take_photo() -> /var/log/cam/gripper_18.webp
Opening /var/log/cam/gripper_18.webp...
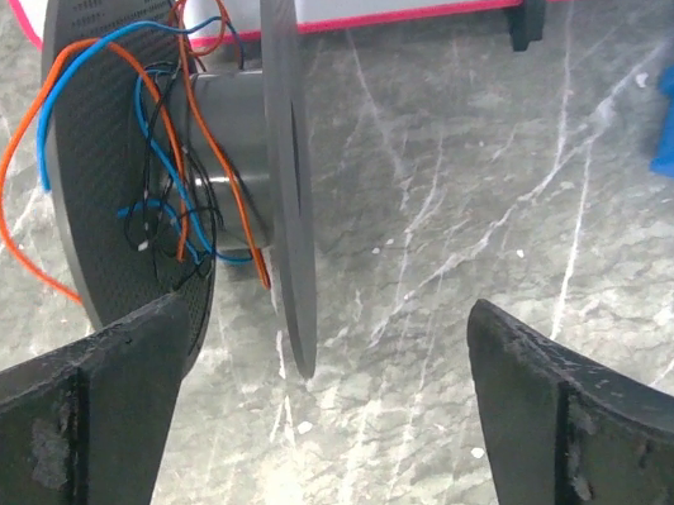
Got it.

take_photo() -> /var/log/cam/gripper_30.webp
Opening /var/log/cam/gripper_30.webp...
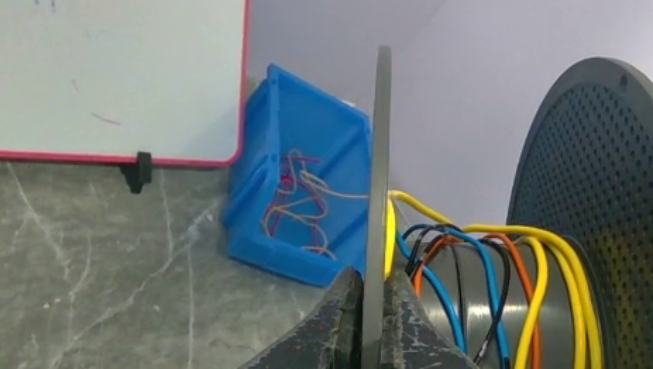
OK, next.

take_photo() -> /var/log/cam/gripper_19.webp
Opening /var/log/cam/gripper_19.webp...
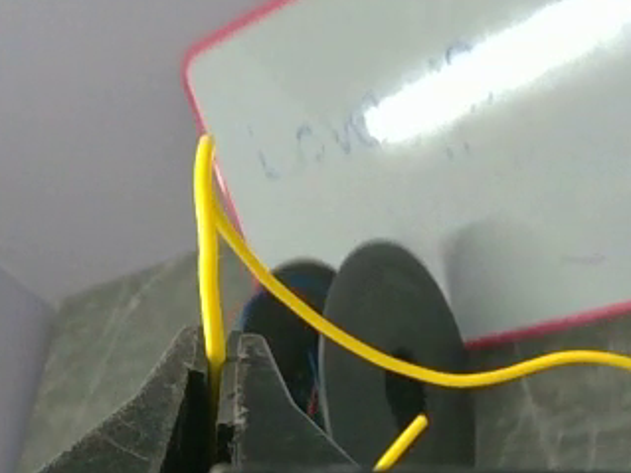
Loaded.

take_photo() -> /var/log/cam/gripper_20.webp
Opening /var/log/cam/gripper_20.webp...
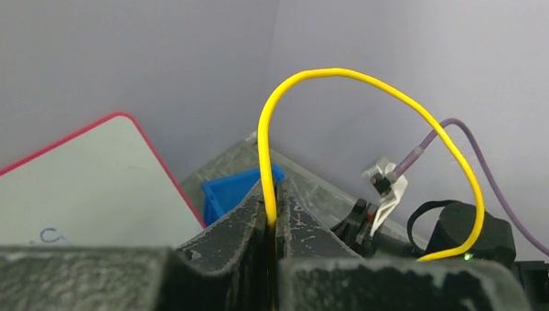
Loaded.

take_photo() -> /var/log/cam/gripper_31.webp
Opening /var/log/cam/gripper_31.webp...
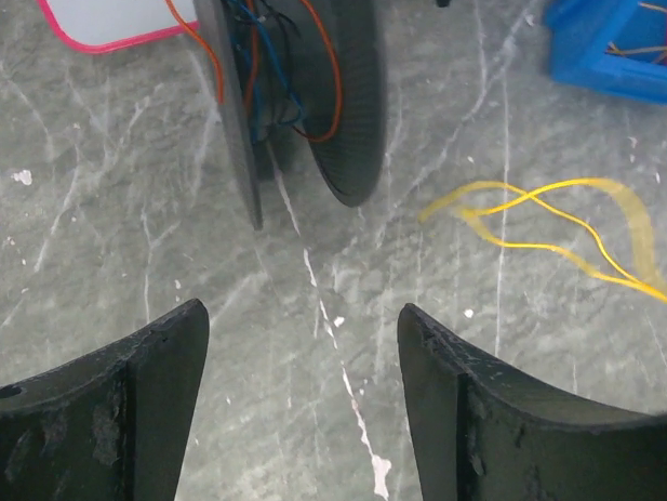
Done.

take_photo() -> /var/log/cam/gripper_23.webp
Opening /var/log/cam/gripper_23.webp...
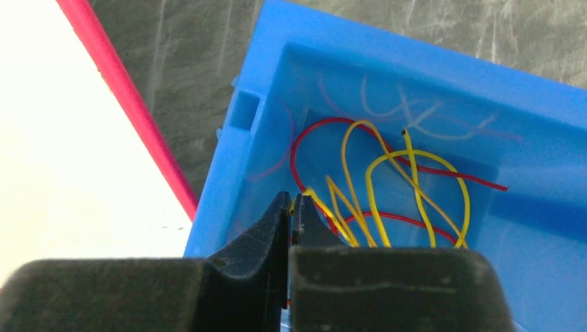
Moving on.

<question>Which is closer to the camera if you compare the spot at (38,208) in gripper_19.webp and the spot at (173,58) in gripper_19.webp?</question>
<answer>spot at (173,58) in gripper_19.webp</answer>
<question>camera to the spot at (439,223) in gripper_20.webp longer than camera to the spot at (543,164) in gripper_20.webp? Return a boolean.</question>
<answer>false</answer>
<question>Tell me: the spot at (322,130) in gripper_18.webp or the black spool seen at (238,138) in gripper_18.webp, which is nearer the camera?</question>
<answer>black spool seen at (238,138) in gripper_18.webp</answer>
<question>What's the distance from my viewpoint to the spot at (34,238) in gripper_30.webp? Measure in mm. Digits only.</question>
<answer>558</answer>
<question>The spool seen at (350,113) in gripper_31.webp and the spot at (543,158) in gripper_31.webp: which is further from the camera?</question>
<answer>spot at (543,158) in gripper_31.webp</answer>
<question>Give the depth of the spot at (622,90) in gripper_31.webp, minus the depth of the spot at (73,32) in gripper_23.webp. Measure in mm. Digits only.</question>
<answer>301</answer>
